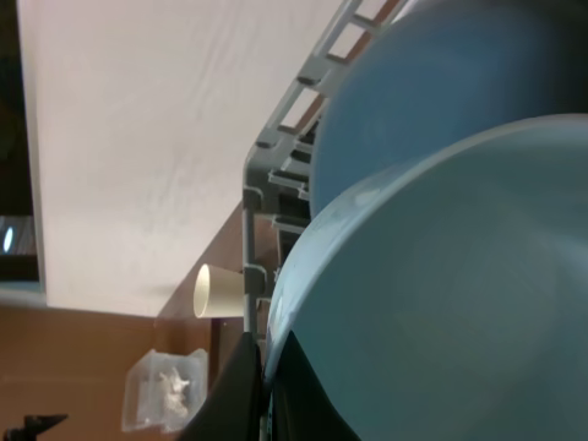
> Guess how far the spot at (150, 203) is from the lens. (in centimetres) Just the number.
74.9
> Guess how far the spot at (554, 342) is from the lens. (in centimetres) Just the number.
14.1
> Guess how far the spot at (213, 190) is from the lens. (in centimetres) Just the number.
72.5
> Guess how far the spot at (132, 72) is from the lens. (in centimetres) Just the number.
49.2
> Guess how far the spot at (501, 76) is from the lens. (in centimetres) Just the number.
17.5
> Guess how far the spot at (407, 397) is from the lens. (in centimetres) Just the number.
14.1
